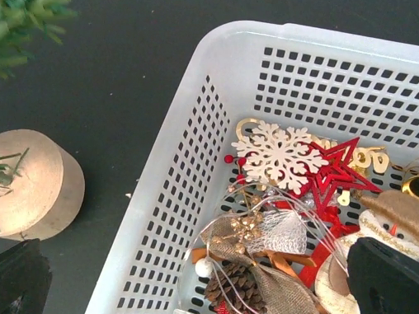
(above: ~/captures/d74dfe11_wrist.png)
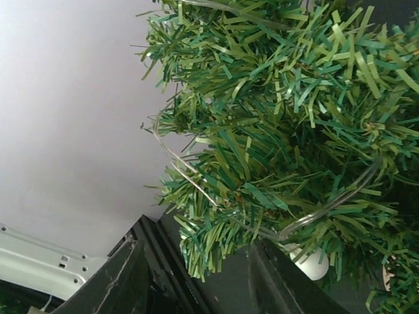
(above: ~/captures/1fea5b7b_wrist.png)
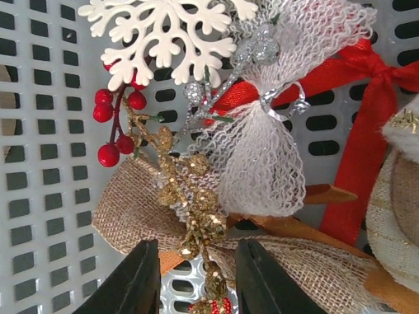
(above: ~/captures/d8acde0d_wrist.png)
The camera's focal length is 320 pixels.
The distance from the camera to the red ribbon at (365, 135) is eleven centimetres.
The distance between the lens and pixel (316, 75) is eleven centimetres.
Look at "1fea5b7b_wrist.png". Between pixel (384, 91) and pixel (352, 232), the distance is five centimetres.
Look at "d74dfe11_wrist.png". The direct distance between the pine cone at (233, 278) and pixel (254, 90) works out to seventeen centimetres.
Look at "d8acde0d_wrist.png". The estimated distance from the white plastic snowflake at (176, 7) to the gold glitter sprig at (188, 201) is eight centimetres.
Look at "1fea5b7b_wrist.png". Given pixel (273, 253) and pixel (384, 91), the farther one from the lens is pixel (384, 91).
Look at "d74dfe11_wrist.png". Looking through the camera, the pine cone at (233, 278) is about twenty-six centimetres away.
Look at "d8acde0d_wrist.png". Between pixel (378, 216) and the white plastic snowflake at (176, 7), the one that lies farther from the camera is the white plastic snowflake at (176, 7).
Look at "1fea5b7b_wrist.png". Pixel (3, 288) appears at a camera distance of sixty-nine centimetres.
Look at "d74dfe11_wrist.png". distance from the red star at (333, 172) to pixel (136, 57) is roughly twenty-six centimetres
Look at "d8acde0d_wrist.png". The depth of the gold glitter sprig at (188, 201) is twelve centimetres.
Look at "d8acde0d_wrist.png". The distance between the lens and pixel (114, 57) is thirteen centimetres.
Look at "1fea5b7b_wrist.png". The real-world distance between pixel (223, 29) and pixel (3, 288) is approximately eighty centimetres.
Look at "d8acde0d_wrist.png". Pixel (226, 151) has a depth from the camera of twelve centimetres.
